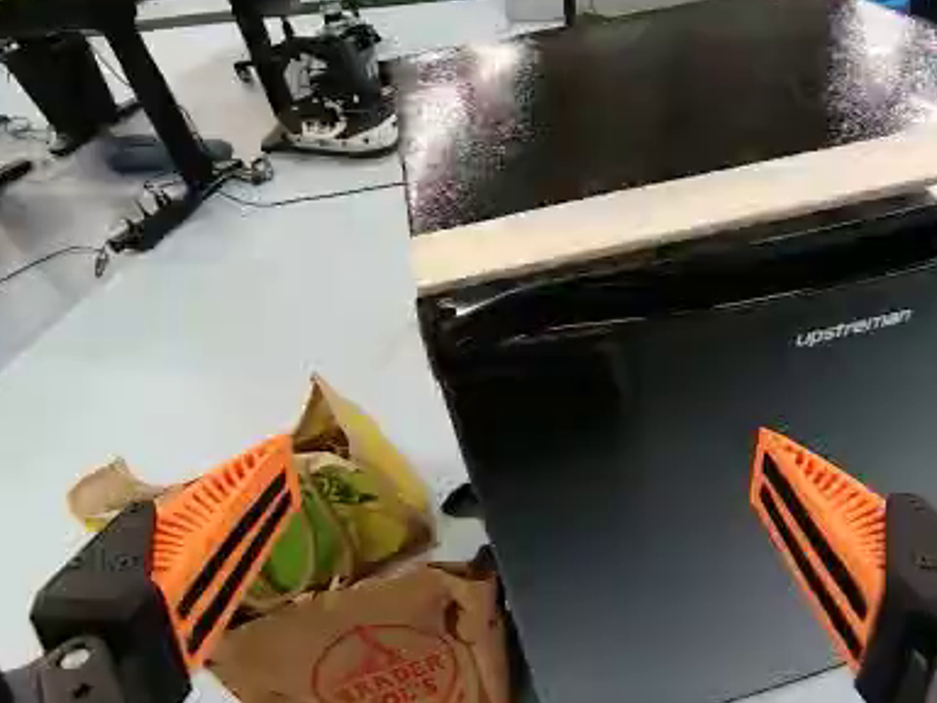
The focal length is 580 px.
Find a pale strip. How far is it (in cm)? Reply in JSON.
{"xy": [677, 211], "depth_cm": 30.8}
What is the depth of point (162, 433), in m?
1.269
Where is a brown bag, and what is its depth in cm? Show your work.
Position in the image: (379, 674)
Opposite edges: (242, 702), (506, 654)
Size in pixels = sqrt((506 - 242)^2 + (702 - 654)^2) = 268 px
Physical size: about 31.4 cm
Depth = focal length * physical size / size in pixels = 580 * 31.4 / 268 = 68.0 cm
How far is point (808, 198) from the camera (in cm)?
30.2
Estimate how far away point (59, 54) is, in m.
2.512
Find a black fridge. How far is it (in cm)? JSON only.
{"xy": [813, 218], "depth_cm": 29.6}
